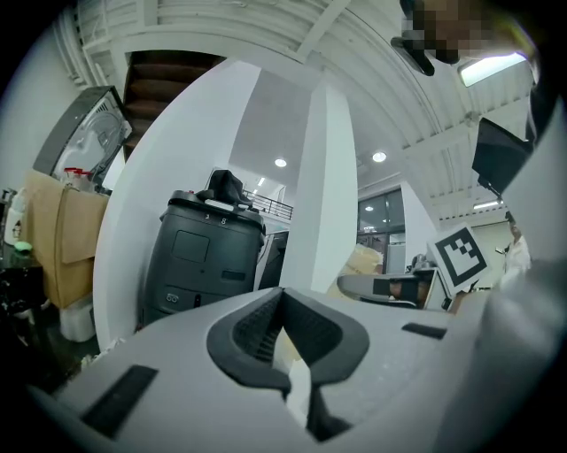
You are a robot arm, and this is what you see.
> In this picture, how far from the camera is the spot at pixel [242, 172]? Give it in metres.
Approximately 5.946 metres.
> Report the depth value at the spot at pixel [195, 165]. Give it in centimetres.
Roughly 99.7 centimetres.
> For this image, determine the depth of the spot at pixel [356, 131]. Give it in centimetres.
Its depth is about 346.2 centimetres.
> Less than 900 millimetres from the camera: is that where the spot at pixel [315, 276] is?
Yes.
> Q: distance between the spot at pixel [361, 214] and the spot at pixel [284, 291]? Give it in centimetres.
I get 752.8 centimetres.
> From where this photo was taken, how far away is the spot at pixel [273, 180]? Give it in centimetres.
Somewhere near 640.4 centimetres.
